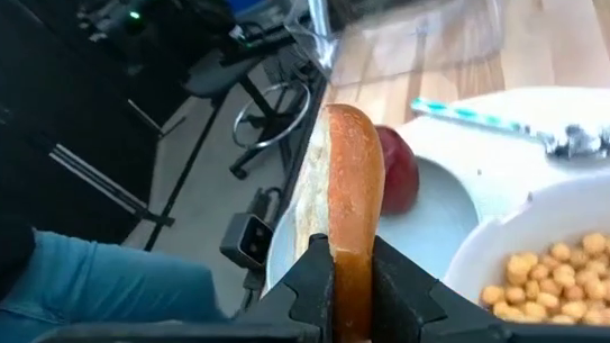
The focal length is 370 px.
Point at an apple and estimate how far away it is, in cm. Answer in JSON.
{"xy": [399, 158], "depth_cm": 29.1}
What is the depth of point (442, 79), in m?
0.445
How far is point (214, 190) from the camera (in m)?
1.910
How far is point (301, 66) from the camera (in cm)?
222.9
